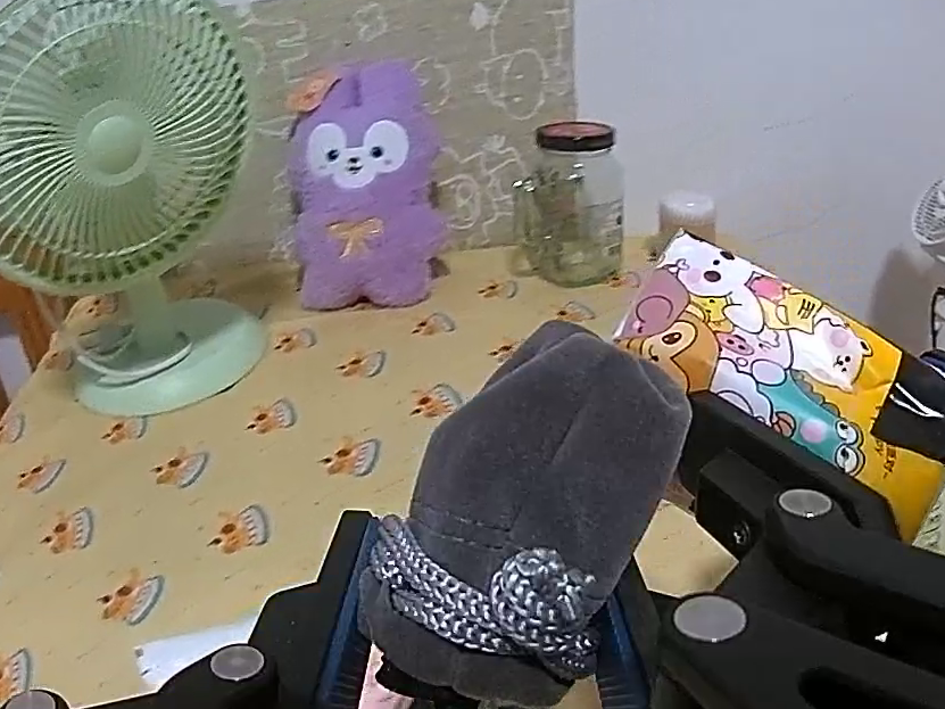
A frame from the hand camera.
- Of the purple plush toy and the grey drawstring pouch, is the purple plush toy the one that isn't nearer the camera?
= yes
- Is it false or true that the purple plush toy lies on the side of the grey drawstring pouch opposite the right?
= true
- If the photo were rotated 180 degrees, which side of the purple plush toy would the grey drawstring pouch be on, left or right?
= left
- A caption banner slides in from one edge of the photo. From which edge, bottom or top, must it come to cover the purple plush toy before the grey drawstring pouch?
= top
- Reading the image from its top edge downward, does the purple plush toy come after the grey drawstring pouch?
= no
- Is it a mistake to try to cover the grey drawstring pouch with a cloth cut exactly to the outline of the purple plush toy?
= no
